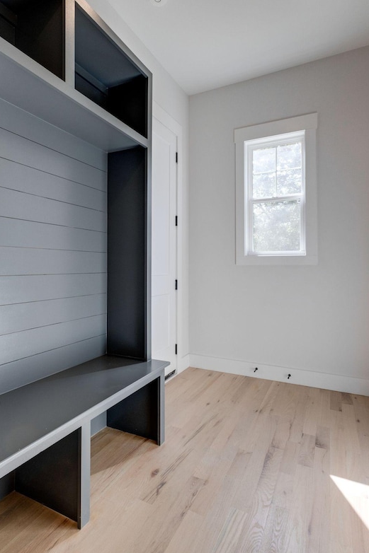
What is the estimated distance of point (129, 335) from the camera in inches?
83.2

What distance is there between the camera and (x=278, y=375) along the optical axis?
3.06 metres

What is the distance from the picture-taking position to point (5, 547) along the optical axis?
131 cm

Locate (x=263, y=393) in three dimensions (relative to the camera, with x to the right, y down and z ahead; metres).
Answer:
(0.68, 1.00, 2.79)

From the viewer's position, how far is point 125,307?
2.12m

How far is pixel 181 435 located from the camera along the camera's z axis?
83.3 inches

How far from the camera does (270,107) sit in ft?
9.82

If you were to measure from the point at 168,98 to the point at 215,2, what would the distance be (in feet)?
3.18

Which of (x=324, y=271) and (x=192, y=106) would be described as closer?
(x=324, y=271)

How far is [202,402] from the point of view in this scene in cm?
262

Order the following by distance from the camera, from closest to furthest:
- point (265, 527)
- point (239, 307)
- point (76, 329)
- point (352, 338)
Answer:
point (265, 527), point (76, 329), point (352, 338), point (239, 307)

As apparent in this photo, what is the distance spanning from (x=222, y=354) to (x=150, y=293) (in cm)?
159

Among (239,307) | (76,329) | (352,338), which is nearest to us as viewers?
(76,329)

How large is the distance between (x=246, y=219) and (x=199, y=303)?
1.02 meters

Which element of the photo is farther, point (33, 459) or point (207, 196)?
point (207, 196)

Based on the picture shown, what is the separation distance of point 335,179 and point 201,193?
1320mm

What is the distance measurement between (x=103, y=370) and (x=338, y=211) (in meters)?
2.30

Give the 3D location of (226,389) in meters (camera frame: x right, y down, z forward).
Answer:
(0.38, 1.00, 2.88)

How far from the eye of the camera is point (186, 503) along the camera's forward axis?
5.04ft

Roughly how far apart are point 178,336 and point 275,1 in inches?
113

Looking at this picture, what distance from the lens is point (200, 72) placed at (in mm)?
2991

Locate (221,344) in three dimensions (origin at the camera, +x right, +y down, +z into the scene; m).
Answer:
(0.39, 0.70, 3.35)
